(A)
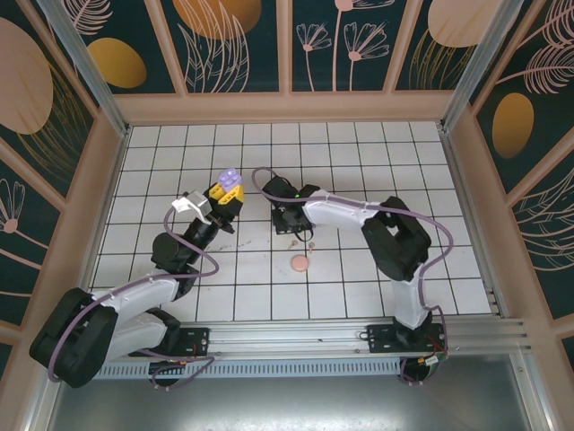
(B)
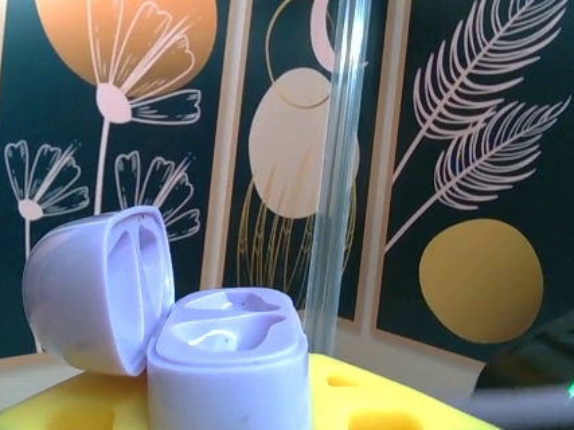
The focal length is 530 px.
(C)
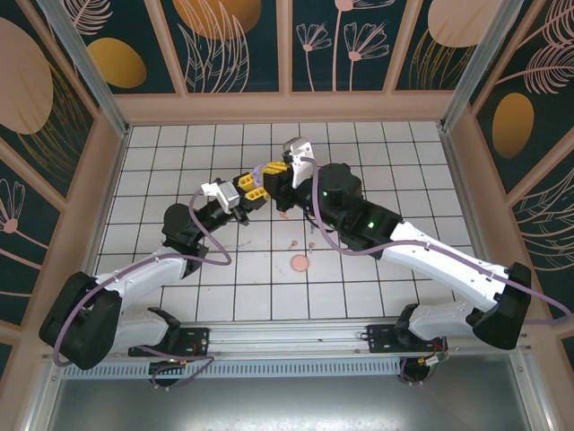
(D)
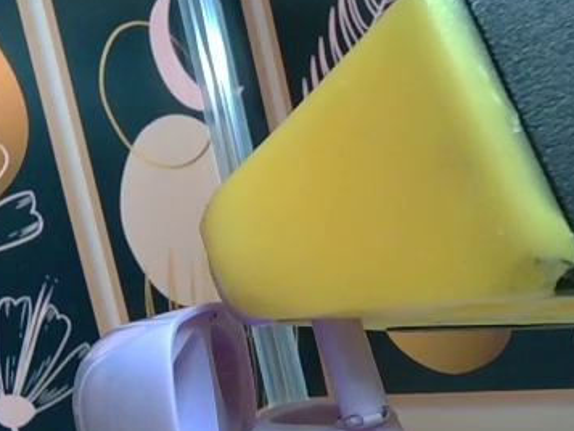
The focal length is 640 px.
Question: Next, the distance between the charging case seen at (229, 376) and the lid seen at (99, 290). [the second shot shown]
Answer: roughly 0.020 m

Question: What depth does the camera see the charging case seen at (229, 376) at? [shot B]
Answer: roughly 0.061 m

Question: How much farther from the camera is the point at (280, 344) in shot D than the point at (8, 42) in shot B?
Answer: 0.382 m

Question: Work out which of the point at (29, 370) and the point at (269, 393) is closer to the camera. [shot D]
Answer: the point at (29, 370)

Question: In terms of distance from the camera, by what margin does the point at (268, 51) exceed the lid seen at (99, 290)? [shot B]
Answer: roughly 0.743 m

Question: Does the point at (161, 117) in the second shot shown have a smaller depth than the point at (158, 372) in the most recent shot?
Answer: no

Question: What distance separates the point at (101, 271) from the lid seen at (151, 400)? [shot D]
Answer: roughly 0.668 m

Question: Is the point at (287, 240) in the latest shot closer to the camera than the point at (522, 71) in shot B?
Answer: yes

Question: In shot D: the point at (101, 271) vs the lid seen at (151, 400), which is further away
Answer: the point at (101, 271)

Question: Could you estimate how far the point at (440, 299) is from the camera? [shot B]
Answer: roughly 0.847 m

